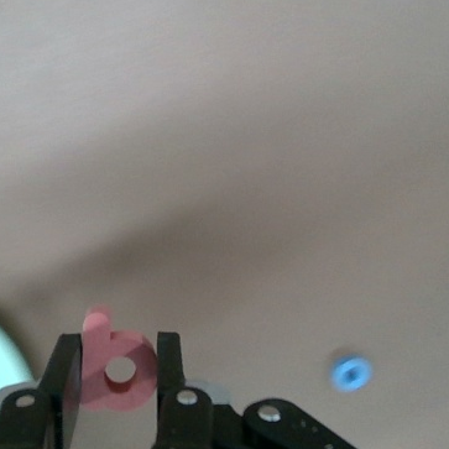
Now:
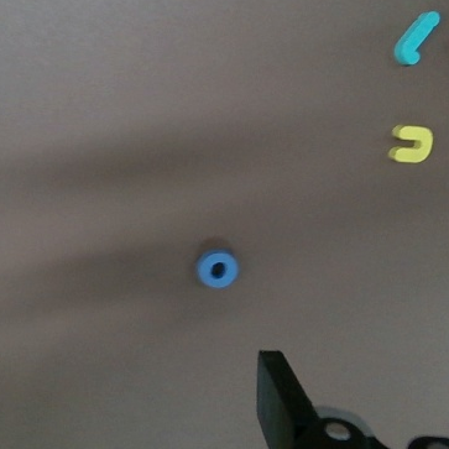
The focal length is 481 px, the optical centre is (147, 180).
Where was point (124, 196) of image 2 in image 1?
[263, 330]
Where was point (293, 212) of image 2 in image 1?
[407, 311]
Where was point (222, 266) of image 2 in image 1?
[356, 370]
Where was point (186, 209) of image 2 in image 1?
[316, 329]
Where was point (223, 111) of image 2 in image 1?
[333, 245]
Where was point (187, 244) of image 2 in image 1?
[322, 357]
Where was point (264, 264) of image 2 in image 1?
[390, 359]
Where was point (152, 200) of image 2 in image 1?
[287, 329]
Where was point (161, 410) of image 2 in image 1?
out of view
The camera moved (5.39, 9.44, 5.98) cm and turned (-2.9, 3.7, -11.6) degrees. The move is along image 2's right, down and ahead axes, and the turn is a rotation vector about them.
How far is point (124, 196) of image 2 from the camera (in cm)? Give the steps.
In image 1: (263, 330)
Lens distortion: small
Without the rotation = (263, 330) rotated by (2.9, -3.7, 11.6) degrees = (200, 319)
Disparity in y = 319 − 196 = 123 px
Pixels from centre = 319 − 180 = 139 px
Depth = (focal length × move down − pixels from centre × move ahead) ÷ disparity = (481 × 9.44 − 139 × 5.98) ÷ 123 = (4540.64 − 831.22) ÷ 123 = 3709.42 ÷ 123 = 30.2 cm
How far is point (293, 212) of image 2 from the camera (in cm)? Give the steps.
In image 1: (407, 311)
Lens distortion: small
Without the rotation = (407, 311) rotated by (2.9, -3.7, 11.6) degrees = (338, 326)
Disparity in y = 326 − 212 = 114 px
Pixels from centre = 326 − 180 = 146 px
Depth = (focal length × move down − pixels from centre × move ahead) ÷ disparity = (481 × 9.44 − 146 × 5.98) ÷ 114 = (4540.64 − 873.08) ÷ 114 = 3667.56 ÷ 114 = 32.2 cm
